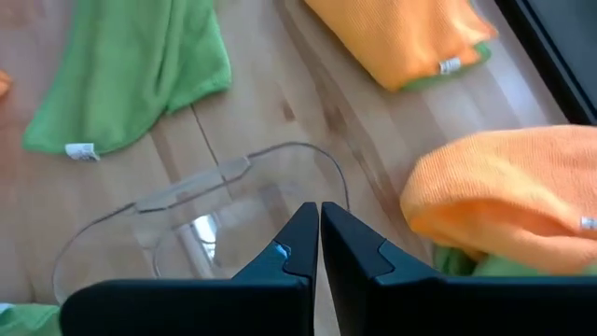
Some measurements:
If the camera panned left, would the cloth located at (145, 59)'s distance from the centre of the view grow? no
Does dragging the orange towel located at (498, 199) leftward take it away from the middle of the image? no
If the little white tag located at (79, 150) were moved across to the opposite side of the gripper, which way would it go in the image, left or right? right
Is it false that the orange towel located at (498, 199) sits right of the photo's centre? no
